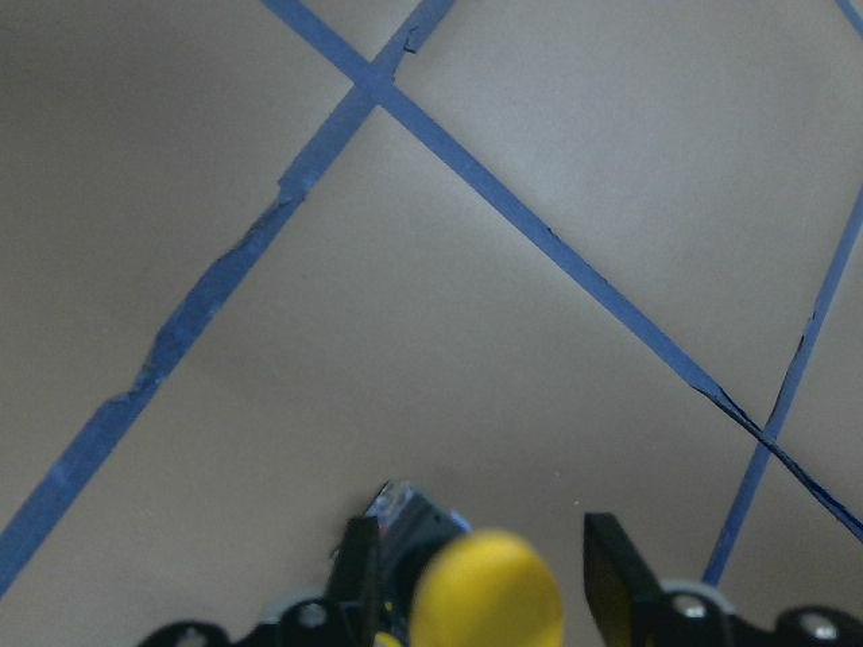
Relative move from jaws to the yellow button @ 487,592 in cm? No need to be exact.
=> right by 0 cm, down by 1 cm and back by 1 cm
